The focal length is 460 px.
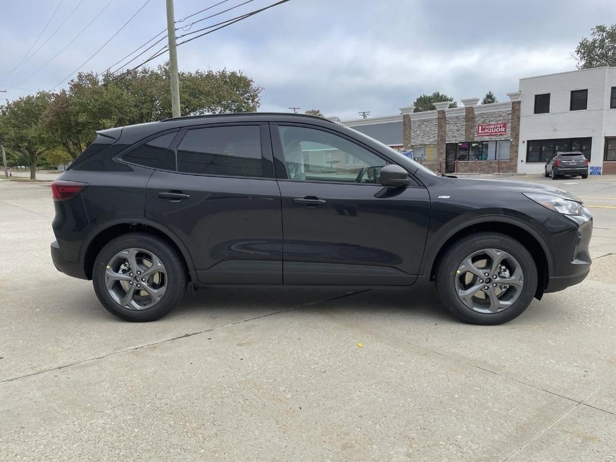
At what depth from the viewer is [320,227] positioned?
3.86 m

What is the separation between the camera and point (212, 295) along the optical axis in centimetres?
499

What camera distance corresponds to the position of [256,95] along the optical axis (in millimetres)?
26703

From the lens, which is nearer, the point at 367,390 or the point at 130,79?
the point at 367,390

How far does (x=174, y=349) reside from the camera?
3.51 metres

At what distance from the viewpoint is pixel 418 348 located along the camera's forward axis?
3.47 m

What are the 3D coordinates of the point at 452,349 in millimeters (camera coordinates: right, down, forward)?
(1073, 885, 3441)

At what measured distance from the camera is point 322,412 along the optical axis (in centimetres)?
262

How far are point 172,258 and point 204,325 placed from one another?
0.65m

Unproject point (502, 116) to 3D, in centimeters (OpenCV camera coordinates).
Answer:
(1515, -892, 3597)

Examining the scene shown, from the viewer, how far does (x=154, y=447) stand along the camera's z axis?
2.32 meters

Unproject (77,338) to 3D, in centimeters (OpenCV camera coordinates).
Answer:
(-188, 88, 377)

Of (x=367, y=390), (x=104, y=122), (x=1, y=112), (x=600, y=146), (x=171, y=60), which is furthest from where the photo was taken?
(x=1, y=112)

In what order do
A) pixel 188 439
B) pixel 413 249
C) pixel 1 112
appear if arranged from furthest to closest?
pixel 1 112 > pixel 413 249 > pixel 188 439

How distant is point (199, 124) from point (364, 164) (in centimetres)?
152

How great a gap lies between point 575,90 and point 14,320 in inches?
1466

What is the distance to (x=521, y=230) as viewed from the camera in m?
3.88

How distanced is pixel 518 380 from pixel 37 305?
4460 millimetres

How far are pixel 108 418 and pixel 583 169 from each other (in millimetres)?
30358

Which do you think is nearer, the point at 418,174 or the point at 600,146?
the point at 418,174

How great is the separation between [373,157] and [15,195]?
24549mm

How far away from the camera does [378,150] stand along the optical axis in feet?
12.9
